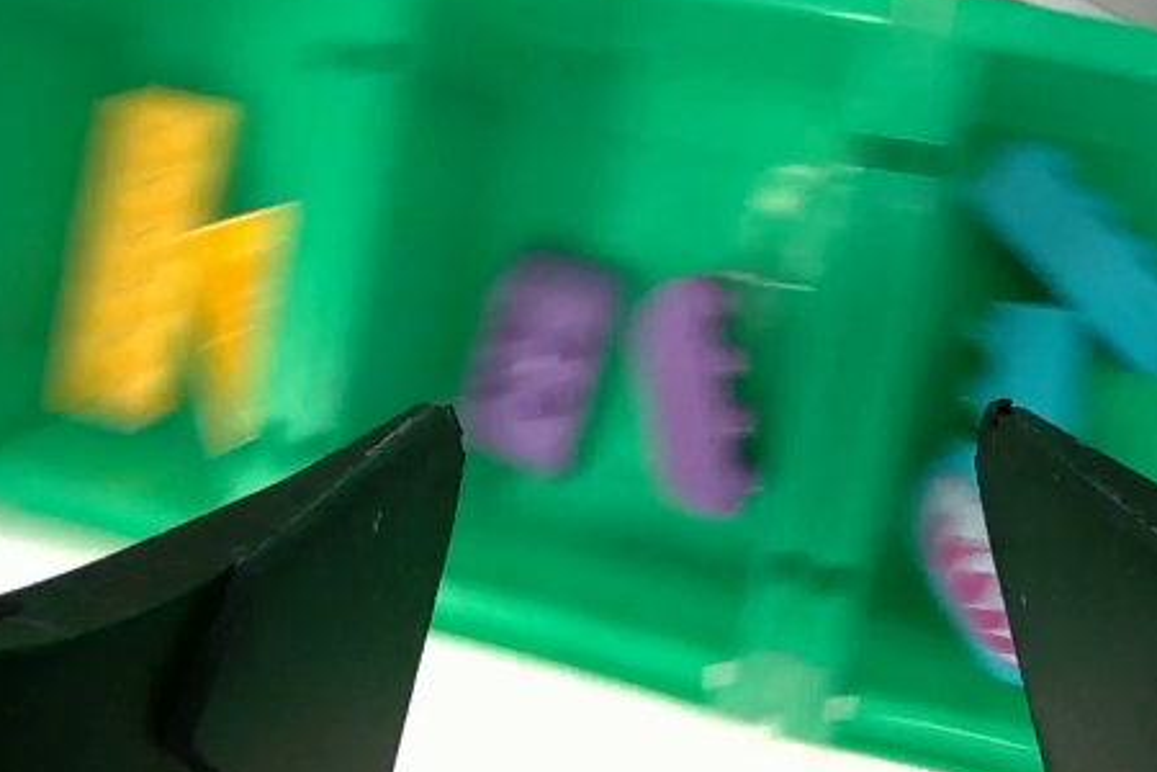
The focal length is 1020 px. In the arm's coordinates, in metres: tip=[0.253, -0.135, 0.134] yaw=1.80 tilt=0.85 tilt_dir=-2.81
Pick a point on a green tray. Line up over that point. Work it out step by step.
Green tray: at (474, 96)
Where the gripper would land: (778, 356)
Error right in the image ≈ -0.078 m
Error up in the image ≈ 0.070 m
Image right, in the arm's axes = (cos(yaw), sin(yaw)) = (cos(1.80), sin(1.80)) = (-0.227, 0.974)
Image up, in the arm's axes = (-sin(yaw), cos(yaw)) = (-0.974, -0.227)
Move = error right × image right + error up × image up = -0.078 × (-0.227, 0.974) + 0.070 × (-0.974, -0.227) = (-0.050, -0.092) m
New position = tip + move = (0.253, -0.135) + (-0.050, -0.092) = (0.203, -0.227) m
Distance to move = √((-0.050)² + (-0.092)²) = 0.105 m
Lined up before the move (within 0.02 m)? 0.105 ≥ 0.02, so no
